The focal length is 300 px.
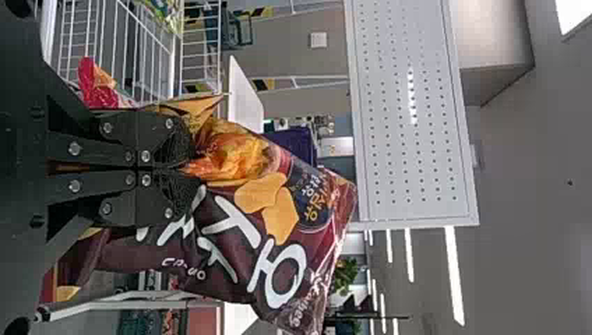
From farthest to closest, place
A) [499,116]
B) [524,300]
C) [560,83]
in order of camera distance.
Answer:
[499,116] → [524,300] → [560,83]

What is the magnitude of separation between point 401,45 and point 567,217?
2.113 m

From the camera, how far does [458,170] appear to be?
506 mm

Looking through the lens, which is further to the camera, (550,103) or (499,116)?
(499,116)

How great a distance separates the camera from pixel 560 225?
78.06 inches

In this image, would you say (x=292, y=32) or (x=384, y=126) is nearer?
(x=384, y=126)

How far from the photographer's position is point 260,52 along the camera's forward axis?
244.1 cm

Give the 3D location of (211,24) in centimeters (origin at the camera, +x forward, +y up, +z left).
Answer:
(189.3, 89.1, 55.9)

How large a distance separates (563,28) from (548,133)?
0.663m

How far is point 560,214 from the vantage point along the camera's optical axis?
1.979 metres

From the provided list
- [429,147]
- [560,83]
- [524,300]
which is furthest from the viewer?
[524,300]

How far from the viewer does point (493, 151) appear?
2747mm

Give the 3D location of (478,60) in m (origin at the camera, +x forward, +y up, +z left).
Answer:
(2.199, 0.772, -1.299)

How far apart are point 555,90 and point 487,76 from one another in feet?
1.505

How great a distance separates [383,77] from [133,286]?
1865mm

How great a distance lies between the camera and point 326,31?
239.5 centimetres

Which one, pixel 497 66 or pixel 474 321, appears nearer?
pixel 497 66

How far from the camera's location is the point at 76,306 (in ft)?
4.263

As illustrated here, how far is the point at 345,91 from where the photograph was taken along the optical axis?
7.972 feet

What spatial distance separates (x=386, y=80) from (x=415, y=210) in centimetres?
23.3

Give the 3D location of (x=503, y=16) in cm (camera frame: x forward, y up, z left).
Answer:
(223.1, 111.7, -150.7)

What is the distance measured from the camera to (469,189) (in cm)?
50.0

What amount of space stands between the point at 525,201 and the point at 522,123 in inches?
23.88
